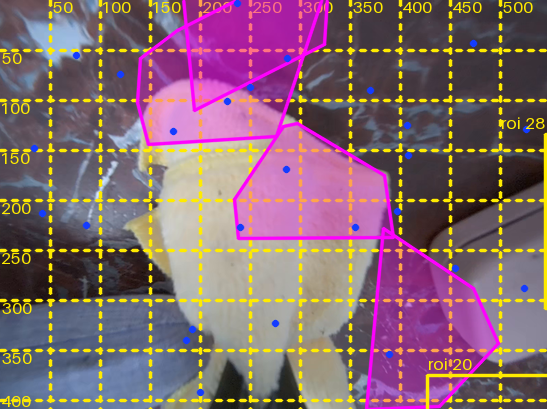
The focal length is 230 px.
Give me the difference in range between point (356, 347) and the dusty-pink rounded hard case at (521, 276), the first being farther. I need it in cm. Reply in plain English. From the viewpoint, point (356, 347) is farther than the dusty-pink rounded hard case at (521, 276) by approximately 4.1 cm.
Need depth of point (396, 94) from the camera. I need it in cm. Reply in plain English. Point (396, 94) is at a depth of 10.8 cm.
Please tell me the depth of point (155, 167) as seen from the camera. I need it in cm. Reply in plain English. Seen from the camera, point (155, 167) lies at a depth of 9.9 cm.
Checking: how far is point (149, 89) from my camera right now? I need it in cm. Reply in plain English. The camera is separated from point (149, 89) by 9.0 cm.
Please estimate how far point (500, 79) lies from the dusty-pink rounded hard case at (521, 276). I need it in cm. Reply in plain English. distance from point (500, 79) to the dusty-pink rounded hard case at (521, 276) is roughly 8.3 cm
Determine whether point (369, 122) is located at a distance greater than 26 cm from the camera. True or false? false
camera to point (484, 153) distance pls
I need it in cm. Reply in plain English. The camera sees point (484, 153) at a depth of 12.5 cm.
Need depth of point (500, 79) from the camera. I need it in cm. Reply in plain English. The camera depth at point (500, 79) is 11.5 cm.
